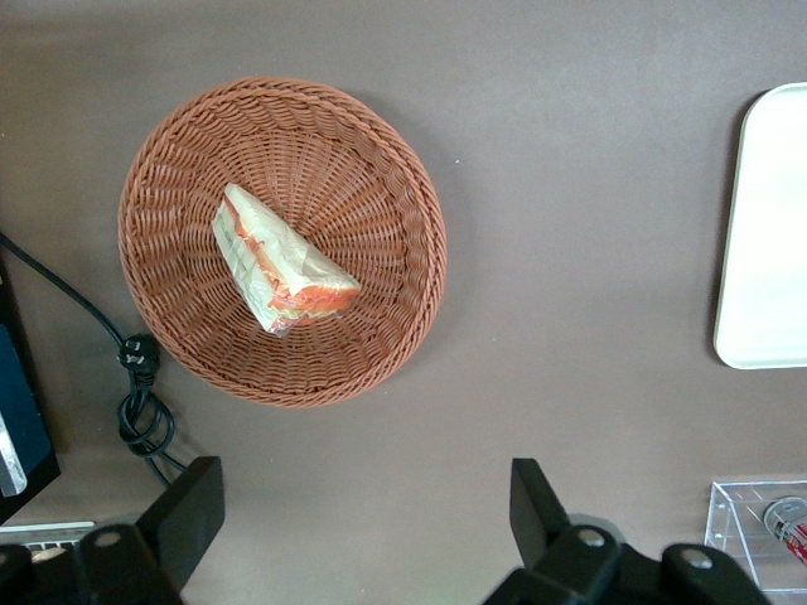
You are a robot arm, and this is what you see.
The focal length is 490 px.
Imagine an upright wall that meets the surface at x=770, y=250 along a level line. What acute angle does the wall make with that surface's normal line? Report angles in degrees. roughly 0°
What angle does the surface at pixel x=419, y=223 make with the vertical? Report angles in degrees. roughly 29°
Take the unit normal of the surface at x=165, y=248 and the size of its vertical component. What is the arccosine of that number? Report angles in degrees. roughly 62°
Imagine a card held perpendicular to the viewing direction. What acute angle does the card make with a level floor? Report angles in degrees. roughly 17°
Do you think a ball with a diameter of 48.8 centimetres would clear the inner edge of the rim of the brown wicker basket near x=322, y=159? no
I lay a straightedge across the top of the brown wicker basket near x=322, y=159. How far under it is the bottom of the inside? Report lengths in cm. roughly 4.7 centimetres
